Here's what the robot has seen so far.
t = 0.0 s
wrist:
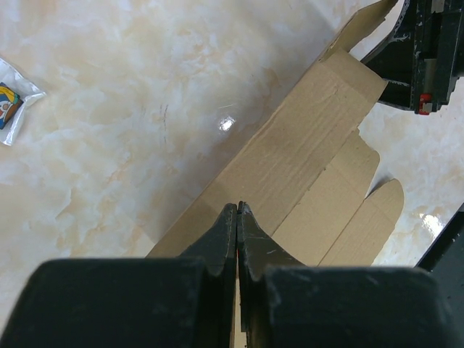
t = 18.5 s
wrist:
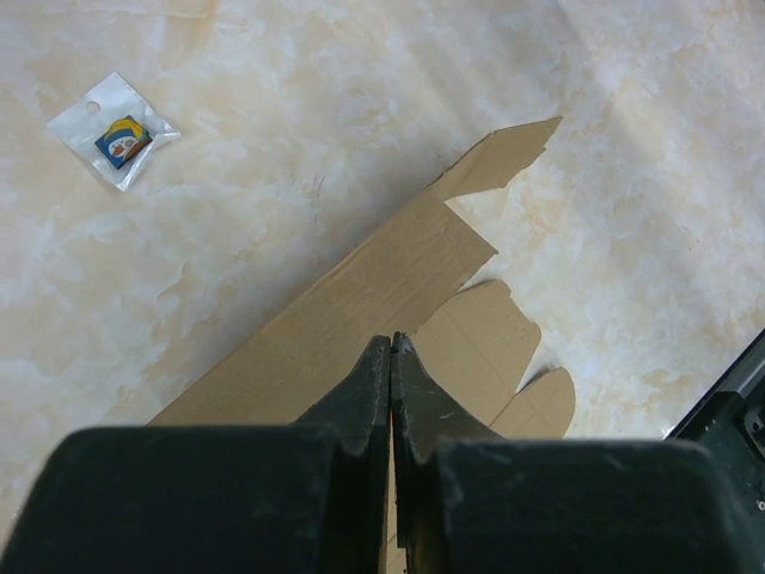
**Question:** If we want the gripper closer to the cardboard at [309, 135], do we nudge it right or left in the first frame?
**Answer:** right

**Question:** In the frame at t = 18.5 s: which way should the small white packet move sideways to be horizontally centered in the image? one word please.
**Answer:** right

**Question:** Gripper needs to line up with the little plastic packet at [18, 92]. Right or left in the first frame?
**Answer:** left

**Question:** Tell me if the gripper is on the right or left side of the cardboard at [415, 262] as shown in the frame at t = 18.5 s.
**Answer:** left

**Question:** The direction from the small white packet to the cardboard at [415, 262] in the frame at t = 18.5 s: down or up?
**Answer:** down

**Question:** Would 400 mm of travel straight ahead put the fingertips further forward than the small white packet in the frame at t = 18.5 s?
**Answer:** yes

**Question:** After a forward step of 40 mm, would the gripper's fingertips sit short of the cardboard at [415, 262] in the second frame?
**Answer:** yes

